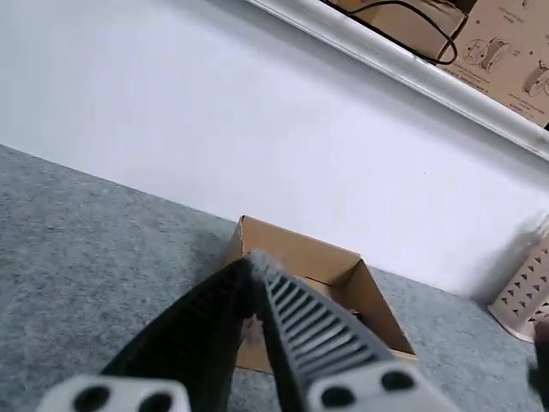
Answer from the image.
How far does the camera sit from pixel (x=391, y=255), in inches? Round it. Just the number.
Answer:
22
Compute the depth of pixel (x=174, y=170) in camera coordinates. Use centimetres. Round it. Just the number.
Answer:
46
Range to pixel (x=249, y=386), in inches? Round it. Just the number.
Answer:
11
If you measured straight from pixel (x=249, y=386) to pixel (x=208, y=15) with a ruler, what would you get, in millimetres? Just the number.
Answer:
344
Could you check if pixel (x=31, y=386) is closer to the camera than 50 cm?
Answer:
Yep
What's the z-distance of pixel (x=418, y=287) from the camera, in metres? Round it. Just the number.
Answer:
0.57
